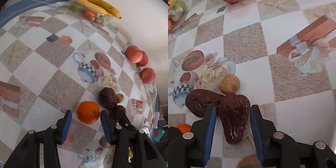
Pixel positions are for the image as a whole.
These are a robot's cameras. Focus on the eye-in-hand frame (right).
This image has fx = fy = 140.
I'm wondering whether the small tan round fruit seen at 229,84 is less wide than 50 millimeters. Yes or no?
yes
